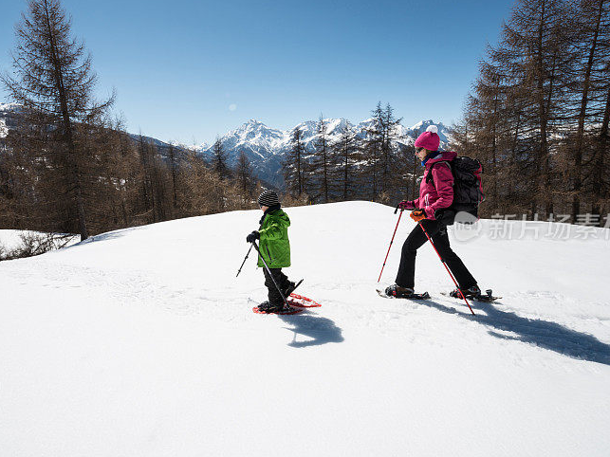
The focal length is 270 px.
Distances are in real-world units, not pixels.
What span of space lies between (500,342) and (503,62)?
61.7 ft

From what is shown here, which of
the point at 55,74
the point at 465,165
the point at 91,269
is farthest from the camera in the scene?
the point at 55,74

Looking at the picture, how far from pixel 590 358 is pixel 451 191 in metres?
2.06

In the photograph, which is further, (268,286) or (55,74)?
(55,74)

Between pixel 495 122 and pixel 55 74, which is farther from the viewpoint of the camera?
pixel 495 122

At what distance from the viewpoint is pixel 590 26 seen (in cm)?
1338

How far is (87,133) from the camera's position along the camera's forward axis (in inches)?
508

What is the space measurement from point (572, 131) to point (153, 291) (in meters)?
19.4

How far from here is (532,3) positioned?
1423 cm

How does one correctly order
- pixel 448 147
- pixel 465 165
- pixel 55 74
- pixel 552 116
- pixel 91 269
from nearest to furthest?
pixel 465 165, pixel 91 269, pixel 55 74, pixel 552 116, pixel 448 147

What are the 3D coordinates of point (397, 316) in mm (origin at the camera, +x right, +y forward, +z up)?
(1111, 3485, -1086)

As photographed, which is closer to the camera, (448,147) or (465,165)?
(465,165)

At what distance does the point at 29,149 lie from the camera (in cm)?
1154

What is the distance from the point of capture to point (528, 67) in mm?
14276

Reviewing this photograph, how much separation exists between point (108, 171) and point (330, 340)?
17.3 metres

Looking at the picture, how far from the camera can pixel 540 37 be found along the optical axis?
567 inches

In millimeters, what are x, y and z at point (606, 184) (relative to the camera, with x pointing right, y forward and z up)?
(14140, 14068, 2092)

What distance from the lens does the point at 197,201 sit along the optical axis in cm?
2715

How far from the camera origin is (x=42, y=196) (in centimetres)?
1282

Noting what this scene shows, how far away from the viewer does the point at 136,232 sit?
10.5m

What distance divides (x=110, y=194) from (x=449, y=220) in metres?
17.9

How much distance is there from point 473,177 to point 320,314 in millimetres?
2664

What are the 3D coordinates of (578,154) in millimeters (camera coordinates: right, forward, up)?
(12721, 13859, 3506)
